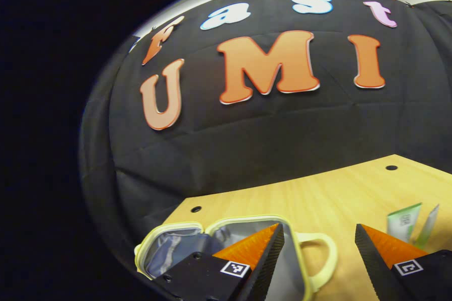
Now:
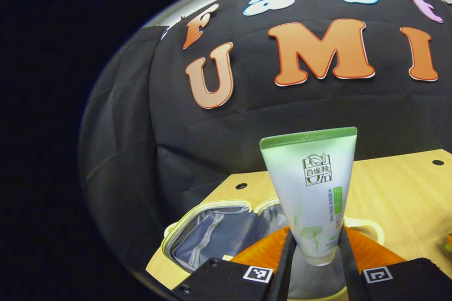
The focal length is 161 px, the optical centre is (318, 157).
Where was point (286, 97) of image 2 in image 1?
[232, 115]
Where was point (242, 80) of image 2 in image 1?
[190, 98]
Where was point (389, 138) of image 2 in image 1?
[337, 149]
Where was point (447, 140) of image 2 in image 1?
[398, 144]
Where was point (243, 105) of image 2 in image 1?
[191, 125]
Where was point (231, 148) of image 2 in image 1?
[182, 170]
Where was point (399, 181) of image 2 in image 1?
[352, 191]
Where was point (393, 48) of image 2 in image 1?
[339, 57]
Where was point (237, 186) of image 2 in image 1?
[192, 210]
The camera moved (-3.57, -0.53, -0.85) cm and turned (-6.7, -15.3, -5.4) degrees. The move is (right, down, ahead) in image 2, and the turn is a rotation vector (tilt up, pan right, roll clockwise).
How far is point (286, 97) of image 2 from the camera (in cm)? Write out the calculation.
In image 1: (232, 115)
Lens distortion: too large to triangulate
Estimated depth ≈ 55.3 cm
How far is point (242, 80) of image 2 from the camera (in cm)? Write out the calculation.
In image 1: (190, 98)
Lens distortion: too large to triangulate
Estimated depth ≈ 51.6 cm
